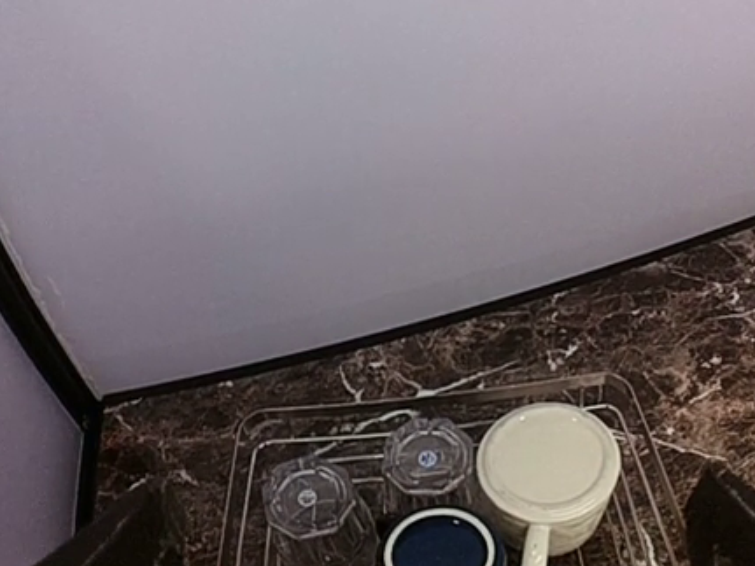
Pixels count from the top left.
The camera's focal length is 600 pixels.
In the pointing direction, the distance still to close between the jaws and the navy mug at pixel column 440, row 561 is 14 cm.
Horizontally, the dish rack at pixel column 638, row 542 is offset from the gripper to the right.
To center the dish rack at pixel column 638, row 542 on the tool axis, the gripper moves 17 cm right and 34 cm down.
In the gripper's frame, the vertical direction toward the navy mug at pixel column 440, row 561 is down.
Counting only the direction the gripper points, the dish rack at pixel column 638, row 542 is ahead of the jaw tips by 20 cm.
